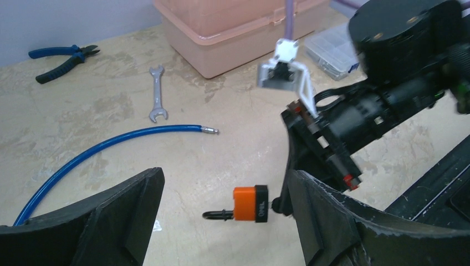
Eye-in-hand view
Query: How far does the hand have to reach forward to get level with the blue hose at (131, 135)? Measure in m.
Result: 0.215 metres
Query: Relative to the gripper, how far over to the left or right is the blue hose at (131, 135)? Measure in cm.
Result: 19.2 centimetres to the left
